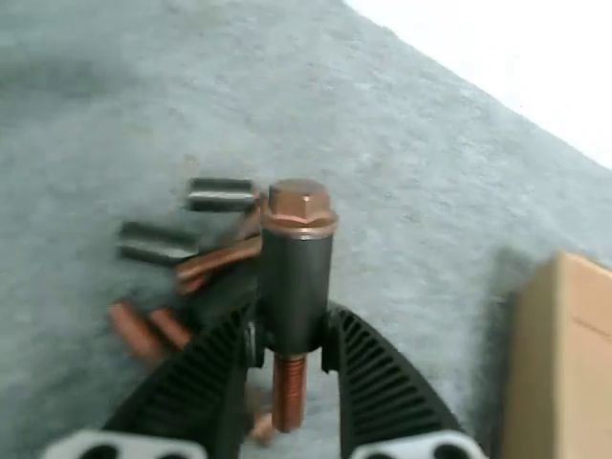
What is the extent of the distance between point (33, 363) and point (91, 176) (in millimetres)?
94

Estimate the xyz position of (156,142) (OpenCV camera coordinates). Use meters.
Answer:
(-0.089, -0.048, 0.240)

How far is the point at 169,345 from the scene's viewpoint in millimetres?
171

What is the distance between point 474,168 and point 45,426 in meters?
0.30

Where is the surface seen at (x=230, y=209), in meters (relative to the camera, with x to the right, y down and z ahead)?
(-0.045, -0.010, 0.222)

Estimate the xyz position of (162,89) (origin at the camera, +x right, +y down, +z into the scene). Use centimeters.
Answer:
(-9.7, -8.7, 26.8)

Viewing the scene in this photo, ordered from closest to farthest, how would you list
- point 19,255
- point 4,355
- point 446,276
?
point 4,355 → point 19,255 → point 446,276

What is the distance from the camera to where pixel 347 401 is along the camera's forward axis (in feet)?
0.29

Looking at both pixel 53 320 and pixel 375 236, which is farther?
pixel 375 236

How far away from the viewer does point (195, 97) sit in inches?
10.80

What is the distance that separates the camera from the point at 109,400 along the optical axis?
158 millimetres

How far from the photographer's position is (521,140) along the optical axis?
37.6 cm

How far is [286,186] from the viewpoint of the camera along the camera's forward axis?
111 millimetres

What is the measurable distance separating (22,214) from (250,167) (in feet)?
0.37

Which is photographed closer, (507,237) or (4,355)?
(4,355)

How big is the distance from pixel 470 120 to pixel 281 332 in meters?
0.31

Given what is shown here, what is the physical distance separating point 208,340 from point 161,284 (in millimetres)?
97

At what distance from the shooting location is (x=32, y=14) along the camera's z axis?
0.27 m

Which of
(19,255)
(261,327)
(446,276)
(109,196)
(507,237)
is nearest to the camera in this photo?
(261,327)

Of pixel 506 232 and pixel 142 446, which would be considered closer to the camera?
pixel 142 446

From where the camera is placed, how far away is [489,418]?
20.1 centimetres

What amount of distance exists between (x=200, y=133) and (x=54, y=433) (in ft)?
0.55

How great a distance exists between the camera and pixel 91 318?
0.567ft
